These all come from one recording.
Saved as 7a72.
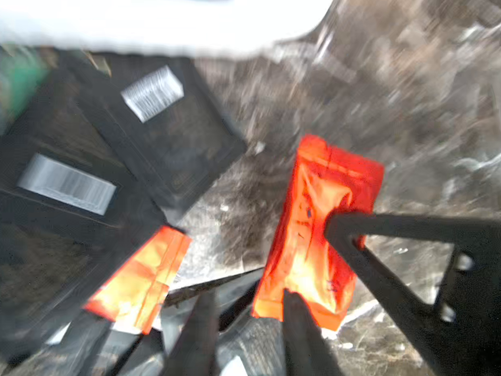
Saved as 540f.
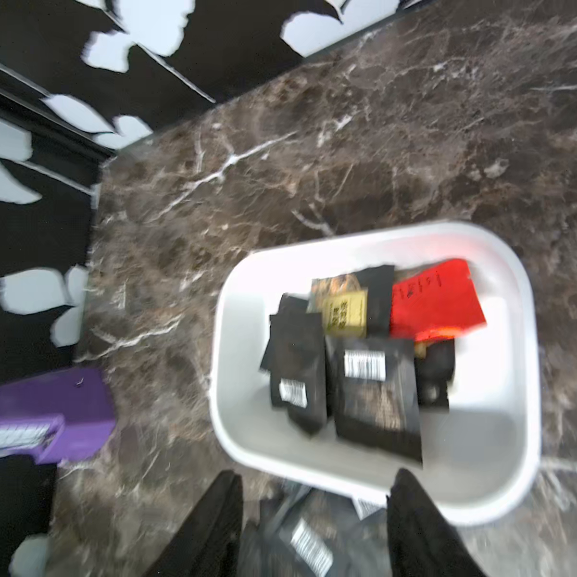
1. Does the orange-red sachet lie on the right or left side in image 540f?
right
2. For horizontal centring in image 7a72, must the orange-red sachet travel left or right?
right
